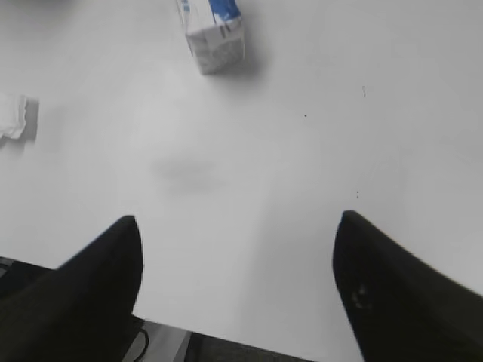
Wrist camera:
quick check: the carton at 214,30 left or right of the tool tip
Left
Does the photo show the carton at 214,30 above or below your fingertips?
Above
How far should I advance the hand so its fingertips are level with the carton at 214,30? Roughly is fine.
Approx. 13 cm
